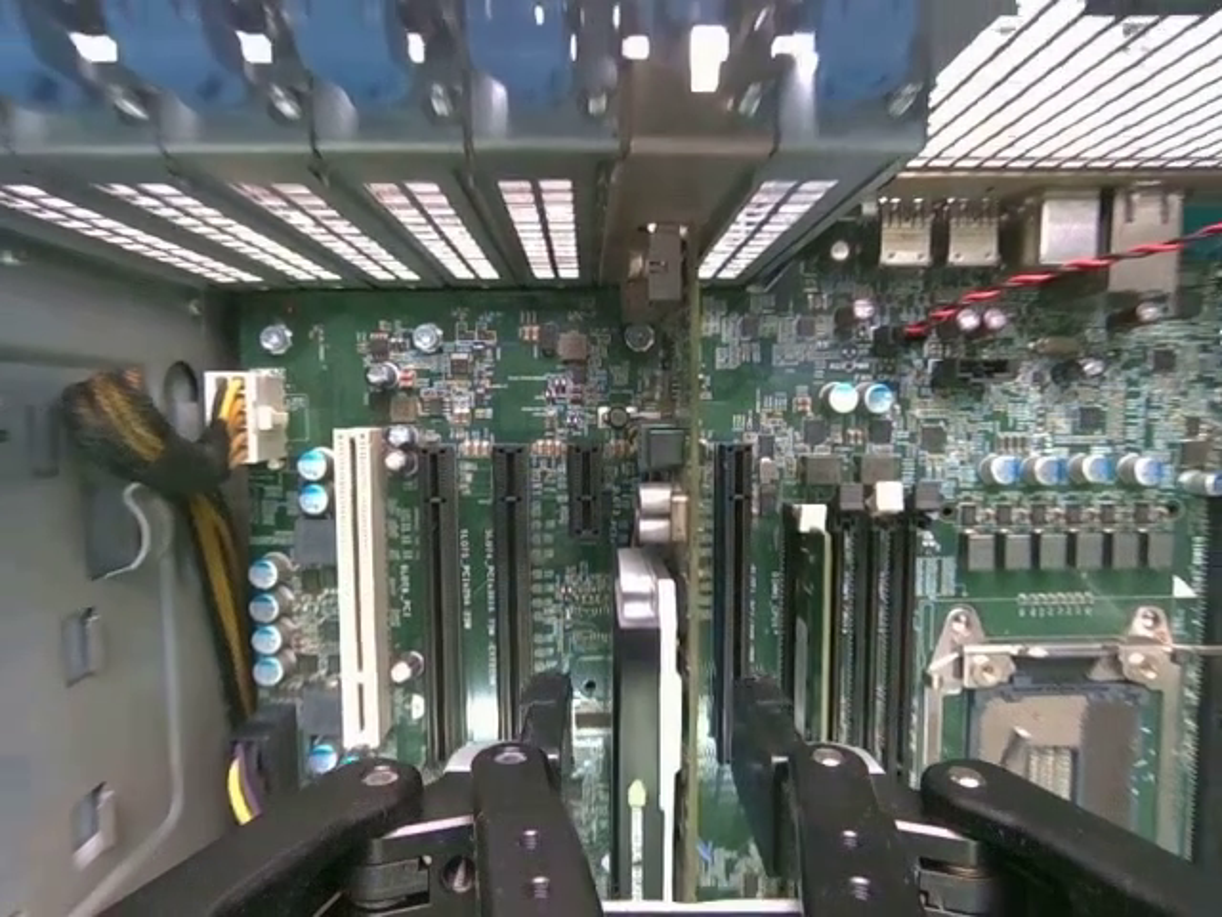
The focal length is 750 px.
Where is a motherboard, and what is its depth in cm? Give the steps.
Position in the image: (944, 530)
Opposite edges: (253, 580), (1207, 546)
Size in the image = sqrt((1207 - 253)**2 + (580 - 546)**2) = 955 px
Actual size ~ 27.3 cm
Distance from the camera = focal length * actual size / size in the image = 750 * 27.3 / 955 = 21.4 cm
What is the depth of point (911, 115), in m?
0.10
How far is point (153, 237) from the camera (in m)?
0.14
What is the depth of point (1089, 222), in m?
0.18
